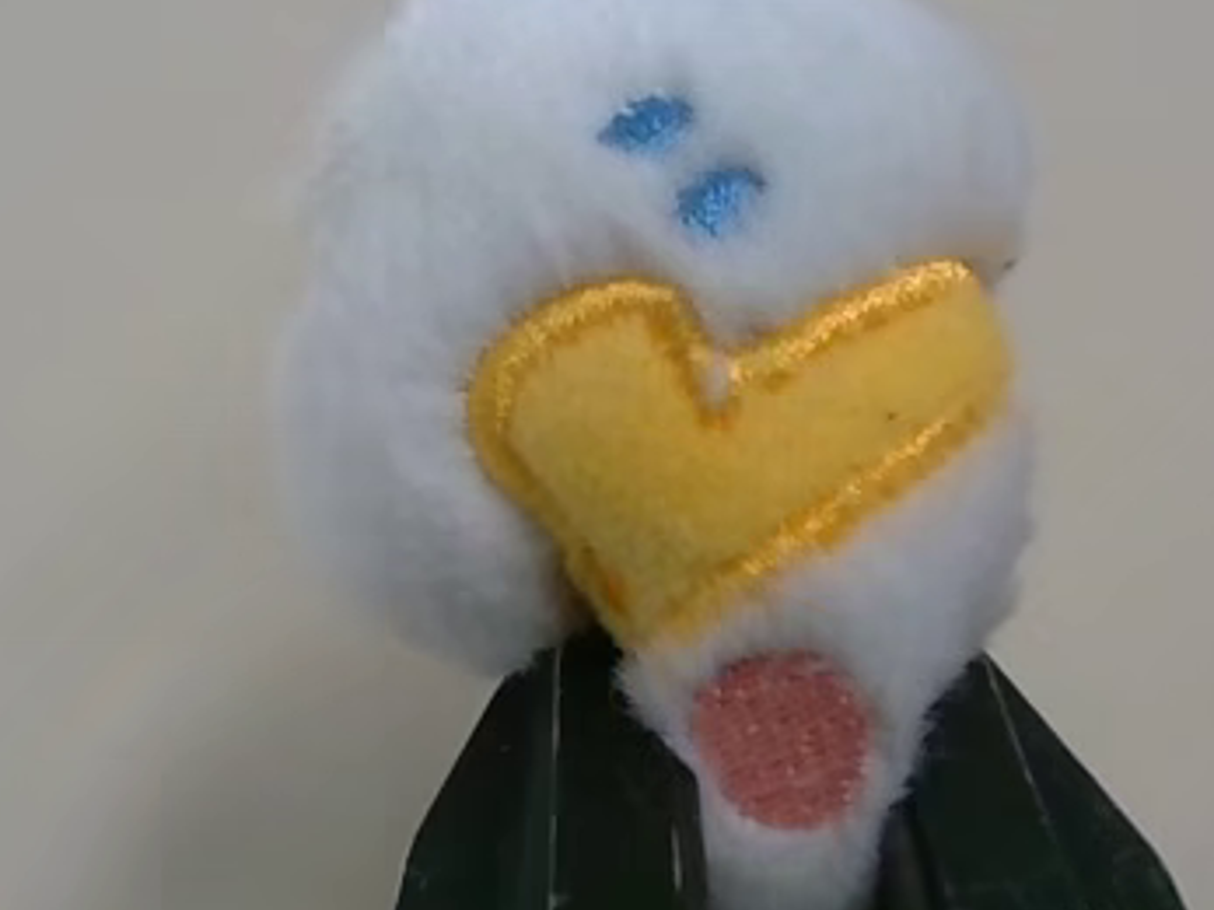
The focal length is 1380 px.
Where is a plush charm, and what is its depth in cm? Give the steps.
Pixel: (645, 355)
Edges: (292, 468), (1012, 573)
Size in the image = √((1012 - 292)² + (573 - 468)²) = 728 px
Physical size ≈ 4.2 cm
Depth = focal length · physical size / size in the image = 1380 · 4.2 / 728 = 8.0 cm
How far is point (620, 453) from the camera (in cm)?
7.3
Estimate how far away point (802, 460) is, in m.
0.073
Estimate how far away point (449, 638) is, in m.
0.082
